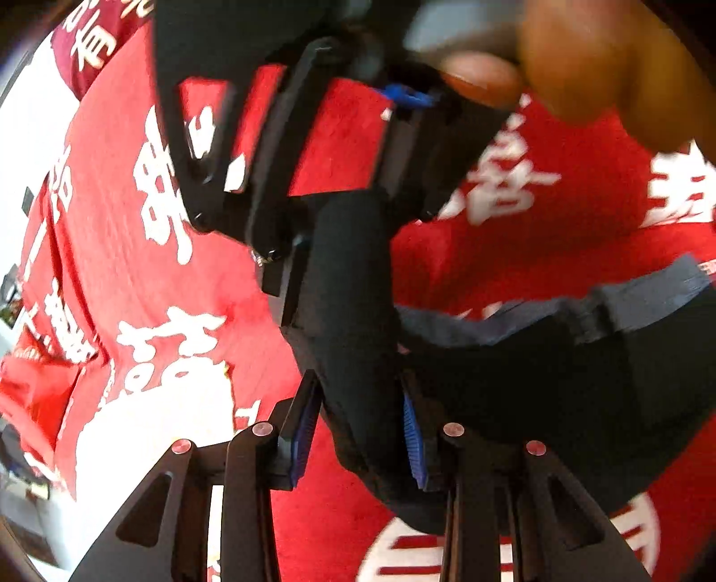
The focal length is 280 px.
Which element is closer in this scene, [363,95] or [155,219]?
[363,95]

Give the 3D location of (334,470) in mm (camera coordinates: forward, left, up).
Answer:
(223, 22, -154)

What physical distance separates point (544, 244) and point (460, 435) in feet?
0.994

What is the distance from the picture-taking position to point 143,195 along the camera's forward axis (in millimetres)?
291

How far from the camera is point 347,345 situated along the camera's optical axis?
0.325 feet

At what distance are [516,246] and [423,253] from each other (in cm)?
11.4

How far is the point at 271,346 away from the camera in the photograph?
1.170 feet

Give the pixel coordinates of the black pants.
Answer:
[560, 381]

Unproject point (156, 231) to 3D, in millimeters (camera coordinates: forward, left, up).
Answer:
(319, 295, 107)

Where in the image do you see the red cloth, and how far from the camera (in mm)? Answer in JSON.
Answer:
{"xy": [134, 251], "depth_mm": 340}

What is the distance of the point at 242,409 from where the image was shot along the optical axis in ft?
1.023

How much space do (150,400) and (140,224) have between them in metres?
0.293

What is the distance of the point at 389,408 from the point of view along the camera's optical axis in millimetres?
100

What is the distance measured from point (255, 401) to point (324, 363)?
0.854 feet

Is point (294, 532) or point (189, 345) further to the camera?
point (189, 345)

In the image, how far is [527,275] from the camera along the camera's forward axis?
29.5 centimetres

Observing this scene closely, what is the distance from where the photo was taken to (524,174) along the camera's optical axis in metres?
0.231

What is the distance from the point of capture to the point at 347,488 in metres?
0.210

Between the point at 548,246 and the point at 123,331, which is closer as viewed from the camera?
the point at 548,246
